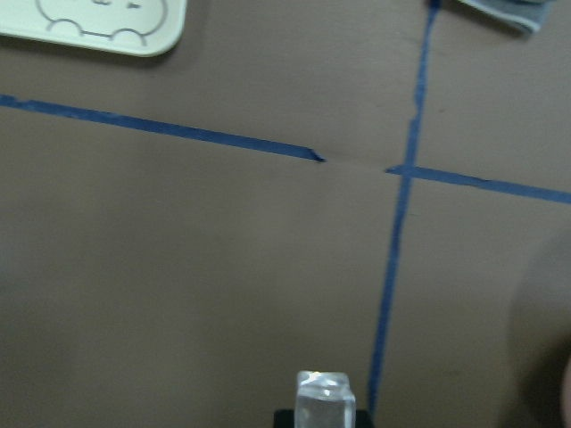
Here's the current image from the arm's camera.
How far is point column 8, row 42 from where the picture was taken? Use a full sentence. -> Relative to the camera, point column 8, row 42 sits at a depth of 14 inches.
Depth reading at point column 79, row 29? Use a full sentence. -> Point column 79, row 29 lies at roughly 14 inches from the camera.
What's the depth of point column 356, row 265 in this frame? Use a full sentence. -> The distance between the lens and point column 356, row 265 is 14 inches.
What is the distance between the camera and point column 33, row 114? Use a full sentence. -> The z-distance from the camera to point column 33, row 114 is 14 inches.
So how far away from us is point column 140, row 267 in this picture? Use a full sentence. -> The image puts point column 140, row 267 at a depth of 14 inches.
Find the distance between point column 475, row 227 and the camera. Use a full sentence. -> In this image, the depth of point column 475, row 227 is roughly 14 inches.
